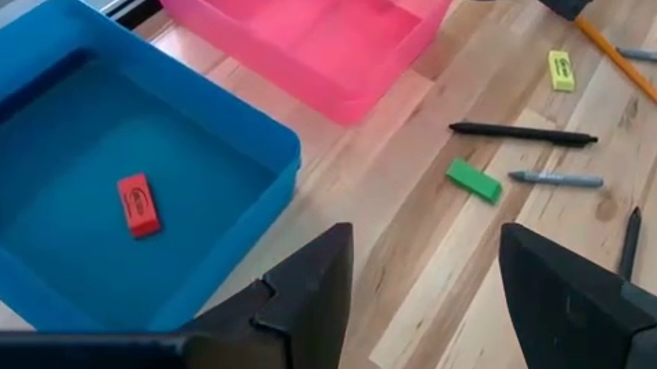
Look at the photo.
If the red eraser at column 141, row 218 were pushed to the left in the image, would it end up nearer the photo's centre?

no

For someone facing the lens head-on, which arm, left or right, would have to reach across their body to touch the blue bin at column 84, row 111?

left

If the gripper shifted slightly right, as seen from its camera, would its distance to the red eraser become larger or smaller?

larger

